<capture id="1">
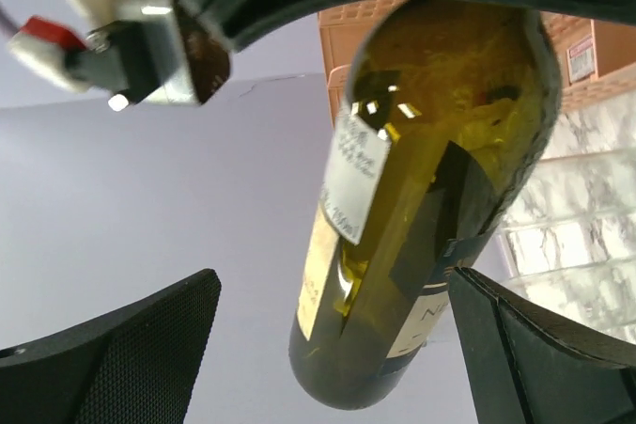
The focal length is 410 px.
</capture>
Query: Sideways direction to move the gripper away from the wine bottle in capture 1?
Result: left
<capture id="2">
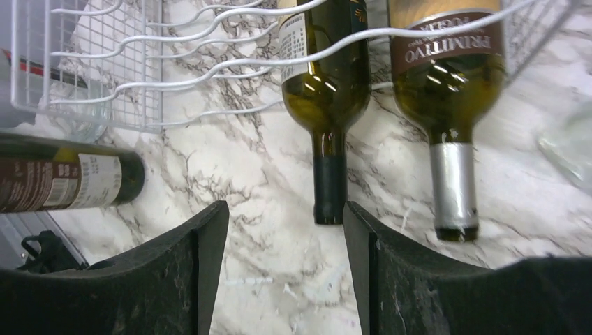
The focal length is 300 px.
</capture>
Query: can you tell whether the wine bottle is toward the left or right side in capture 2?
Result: left
